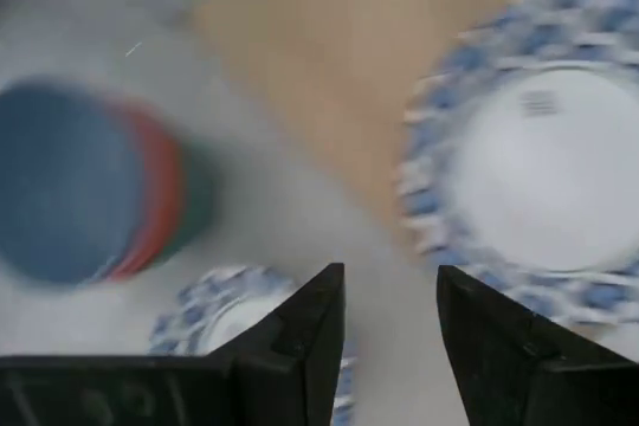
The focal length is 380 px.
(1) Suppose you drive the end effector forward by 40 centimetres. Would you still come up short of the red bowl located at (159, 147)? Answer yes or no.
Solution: no
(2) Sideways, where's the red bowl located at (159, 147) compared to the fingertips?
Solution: 158 millimetres left to line up with the red bowl located at (159, 147).
